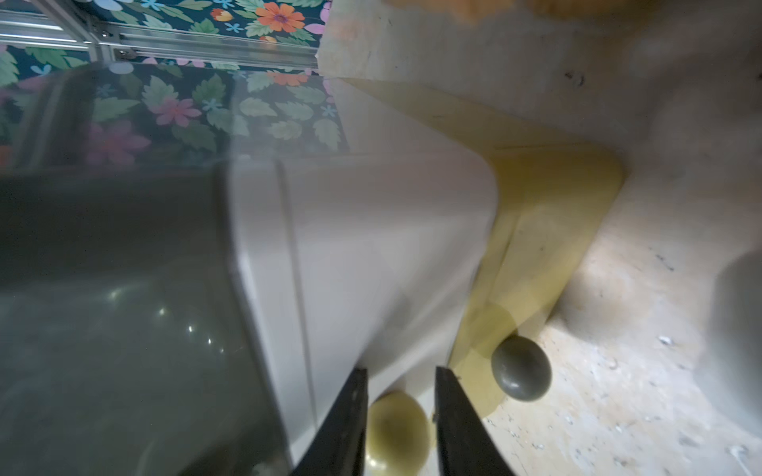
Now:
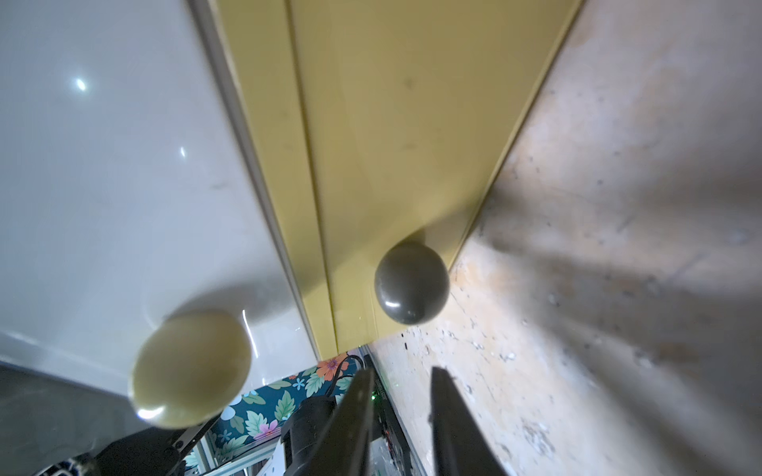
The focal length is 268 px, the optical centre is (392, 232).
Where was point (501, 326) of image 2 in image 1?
[535, 427]
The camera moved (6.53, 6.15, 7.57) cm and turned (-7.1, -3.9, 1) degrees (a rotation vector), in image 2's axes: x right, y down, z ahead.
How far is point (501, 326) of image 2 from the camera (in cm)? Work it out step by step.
In image 1: (535, 427)
Lens distortion: small, but non-square pixels can throw off triangulation
Estimated depth ≈ 10.9 cm
